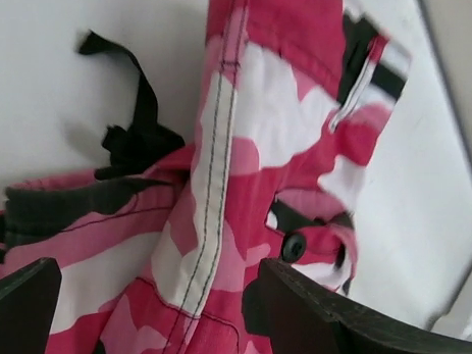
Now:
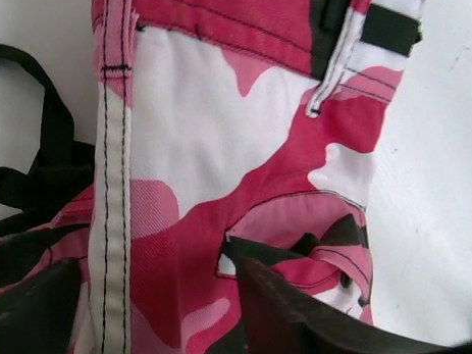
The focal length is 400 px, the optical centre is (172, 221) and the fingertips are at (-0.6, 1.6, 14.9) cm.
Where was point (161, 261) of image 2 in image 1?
[244, 197]
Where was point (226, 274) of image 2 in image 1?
[270, 227]
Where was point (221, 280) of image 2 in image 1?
[267, 229]
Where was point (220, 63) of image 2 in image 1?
[290, 76]
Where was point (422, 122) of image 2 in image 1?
[394, 162]
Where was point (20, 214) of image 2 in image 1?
[114, 167]
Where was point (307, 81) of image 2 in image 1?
[334, 103]
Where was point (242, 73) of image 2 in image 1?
[300, 86]
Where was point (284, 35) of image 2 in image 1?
[328, 67]
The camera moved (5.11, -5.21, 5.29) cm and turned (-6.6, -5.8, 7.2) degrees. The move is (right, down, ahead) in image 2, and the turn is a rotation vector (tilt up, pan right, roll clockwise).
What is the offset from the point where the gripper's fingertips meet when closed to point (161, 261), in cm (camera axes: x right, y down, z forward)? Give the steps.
Match in image 1: (244, 197)
Lens distortion: small
Without the rotation = (244, 197) rotated by (6.6, 5.8, -7.2) degrees = (281, 137)
Shift in y = 137 - 261 = -124 px
Pixels from centre = 137 - 221 = -84 px
Depth = (focal length · move down - pixels from centre · move ahead) / shift = (400 · (-5.21) - (-84) · 5.29) / (-124) = (-2084 - (-444.36)) / (-124) = -1639.64 / (-124) = 13.2 cm
Right of the camera = (x - centre x) · depth / focal length = (161 - 172) · 13.2 / 400 = -0.4 cm
Down from the camera = (y - centre y) · depth / focal length = (261 - 221) · 13.2 / 400 = 1.3 cm
Offset = (right, down, depth) - fingertips = (-0.4, 1.3, 13.2) - (-0.6, 1.6, 14.9) = (0.2, -0.3, -1.7) cm
Is that point where the fingertips would close? maybe
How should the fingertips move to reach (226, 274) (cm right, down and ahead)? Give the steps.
Match in image 1: (270, 227)
Lens distortion: small
Without the rotation = (270, 227) rotated by (6.6, 5.8, -7.2) degrees = (312, 165)
Shift in y = 165 - 274 = -109 px
Pixels from centre = 165 - 221 = -56 px
Depth = (focal length · move down - pixels from centre · move ahead) / shift = (400 · (-5.21) - (-56) · 5.29) / (-109) = (-2084 - (-296.24)) / (-109) = -1787.76 / (-109) = 16.4 cm
Right of the camera = (x - centre x) · depth / focal length = (226 - 172) · 16.4 / 400 = 2.2 cm
Down from the camera = (y - centre y) · depth / focal length = (274 - 221) · 16.4 / 400 = 2.2 cm
Offset = (right, down, depth) - fingertips = (2.2, 2.2, 16.4) - (-0.6, 1.6, 14.9) = (2.8, 0.6, 1.5) cm
Is that point where the fingertips would close? maybe
